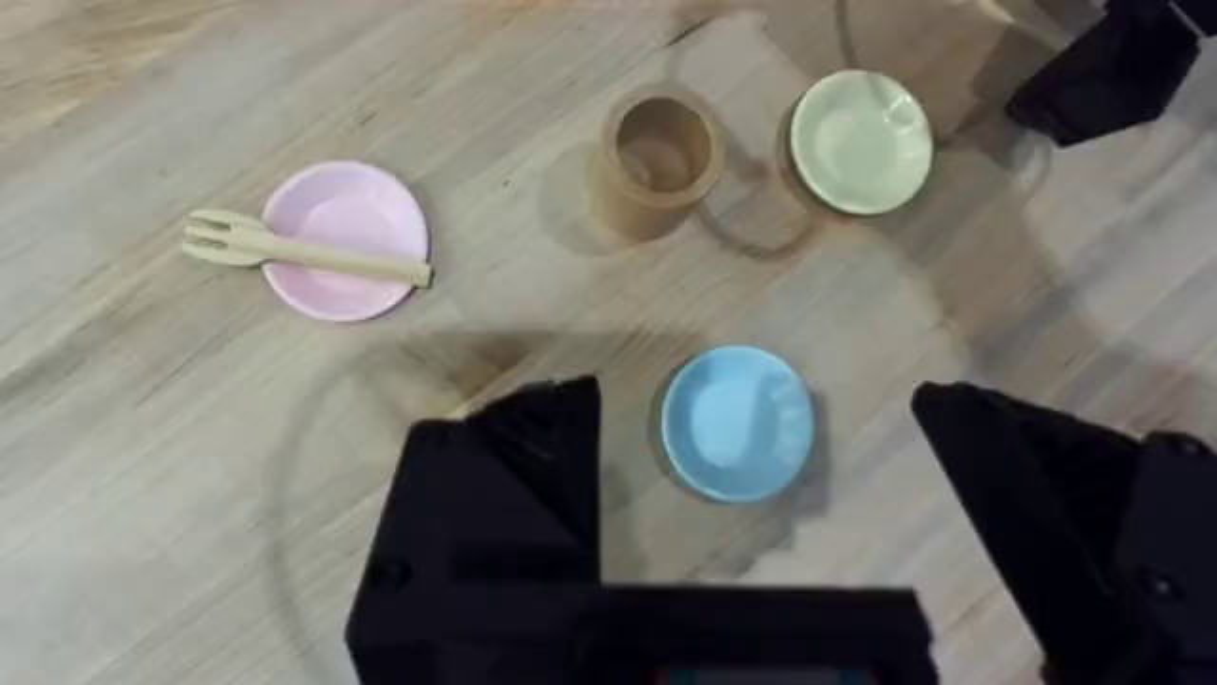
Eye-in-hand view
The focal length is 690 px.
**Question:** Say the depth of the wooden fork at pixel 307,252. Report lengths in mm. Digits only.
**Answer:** 327

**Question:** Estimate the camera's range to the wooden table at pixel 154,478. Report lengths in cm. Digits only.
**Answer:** 32.6

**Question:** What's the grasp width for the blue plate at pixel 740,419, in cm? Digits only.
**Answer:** 8.0

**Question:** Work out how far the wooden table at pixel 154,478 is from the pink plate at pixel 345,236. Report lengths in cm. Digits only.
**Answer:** 14.4

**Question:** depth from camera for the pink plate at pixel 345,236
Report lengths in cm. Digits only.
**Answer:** 34.2

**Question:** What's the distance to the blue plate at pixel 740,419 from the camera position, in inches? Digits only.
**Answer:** 14.1

